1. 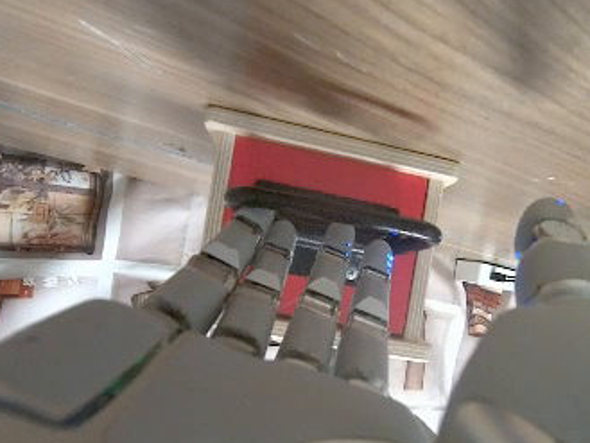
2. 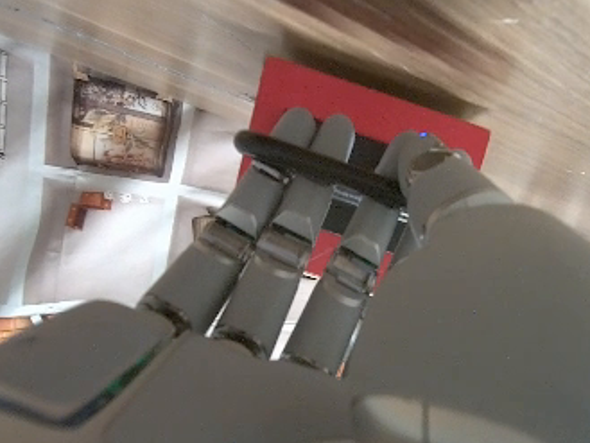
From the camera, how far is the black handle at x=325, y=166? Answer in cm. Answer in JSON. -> {"estimate_cm": 14.2}
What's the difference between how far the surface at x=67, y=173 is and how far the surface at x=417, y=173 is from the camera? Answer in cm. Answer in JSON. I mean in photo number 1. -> {"estimate_cm": 37.2}
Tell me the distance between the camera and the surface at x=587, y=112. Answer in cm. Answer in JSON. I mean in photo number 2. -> {"estimate_cm": 15.6}
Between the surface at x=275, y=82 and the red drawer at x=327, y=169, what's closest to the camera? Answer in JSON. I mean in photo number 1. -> {"estimate": "surface at x=275, y=82"}
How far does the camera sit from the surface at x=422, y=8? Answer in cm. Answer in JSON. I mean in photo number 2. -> {"estimate_cm": 12.8}
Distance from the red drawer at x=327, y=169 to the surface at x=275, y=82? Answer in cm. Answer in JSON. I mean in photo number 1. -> {"estimate_cm": 5.9}
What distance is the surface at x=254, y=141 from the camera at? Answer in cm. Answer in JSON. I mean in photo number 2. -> {"estimate_cm": 14.5}
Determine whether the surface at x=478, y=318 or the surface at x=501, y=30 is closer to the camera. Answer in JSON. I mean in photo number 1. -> {"estimate": "surface at x=501, y=30"}
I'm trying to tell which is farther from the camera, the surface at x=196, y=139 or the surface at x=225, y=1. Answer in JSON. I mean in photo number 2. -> {"estimate": "surface at x=196, y=139"}
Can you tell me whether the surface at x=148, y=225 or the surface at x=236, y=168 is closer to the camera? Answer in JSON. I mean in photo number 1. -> {"estimate": "surface at x=236, y=168"}
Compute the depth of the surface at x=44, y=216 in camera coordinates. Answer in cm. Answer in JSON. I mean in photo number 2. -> {"estimate_cm": 64.6}
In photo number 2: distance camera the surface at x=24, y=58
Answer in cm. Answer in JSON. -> {"estimate_cm": 61.2}
